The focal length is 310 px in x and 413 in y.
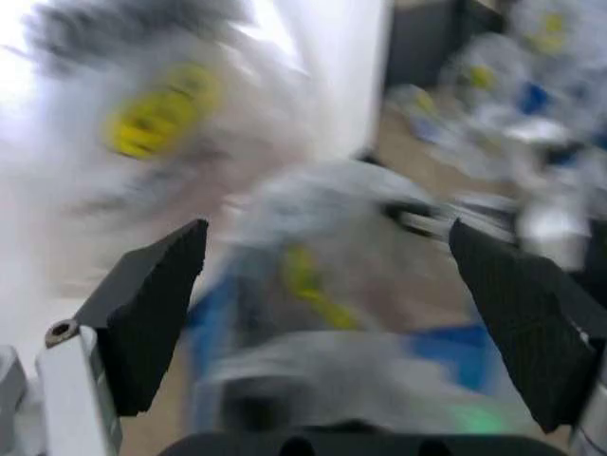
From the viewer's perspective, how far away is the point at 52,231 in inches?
13.12

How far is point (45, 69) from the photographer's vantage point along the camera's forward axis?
0.282 m

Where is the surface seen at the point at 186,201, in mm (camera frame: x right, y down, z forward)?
(-166, -30, 437)

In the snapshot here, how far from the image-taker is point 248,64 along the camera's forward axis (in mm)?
361

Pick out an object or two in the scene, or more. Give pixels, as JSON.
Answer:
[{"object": "bag", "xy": [322, 256]}]

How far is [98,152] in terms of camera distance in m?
0.335

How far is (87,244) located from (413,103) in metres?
0.947

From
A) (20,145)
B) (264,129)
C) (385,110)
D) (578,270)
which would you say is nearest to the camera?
(20,145)

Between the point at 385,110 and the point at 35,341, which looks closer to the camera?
the point at 35,341

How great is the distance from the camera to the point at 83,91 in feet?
1.008

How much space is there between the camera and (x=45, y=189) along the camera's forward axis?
1.034ft

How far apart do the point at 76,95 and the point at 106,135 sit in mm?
40

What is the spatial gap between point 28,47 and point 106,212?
14.0cm

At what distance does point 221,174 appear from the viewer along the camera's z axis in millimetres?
461

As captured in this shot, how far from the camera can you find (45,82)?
0.285 meters

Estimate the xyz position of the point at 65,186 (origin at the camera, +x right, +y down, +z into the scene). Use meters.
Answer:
(-0.254, -0.035, 0.325)

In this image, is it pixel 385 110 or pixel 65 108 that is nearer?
pixel 65 108

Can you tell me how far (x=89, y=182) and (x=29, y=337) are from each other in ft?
0.706
